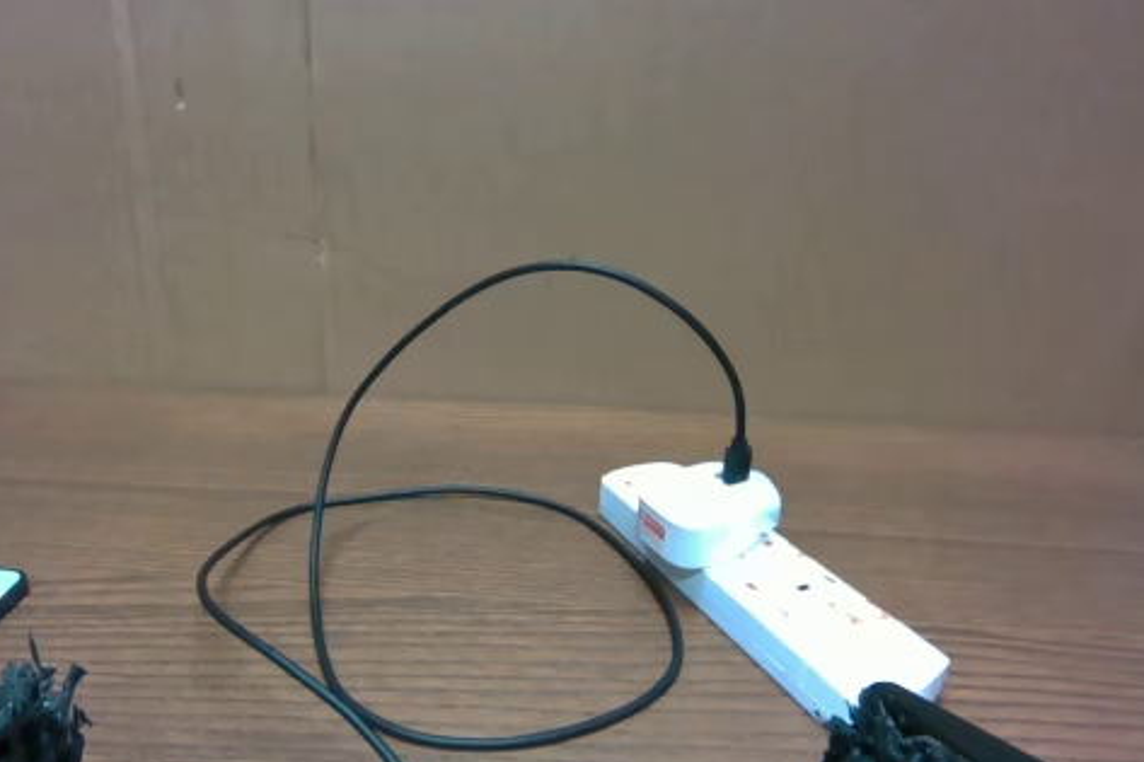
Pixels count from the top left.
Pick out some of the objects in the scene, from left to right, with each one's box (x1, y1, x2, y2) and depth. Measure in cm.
white power strip: [600, 462, 951, 723], 38.4 cm
white plug adapter: [602, 462, 781, 568], 38.4 cm

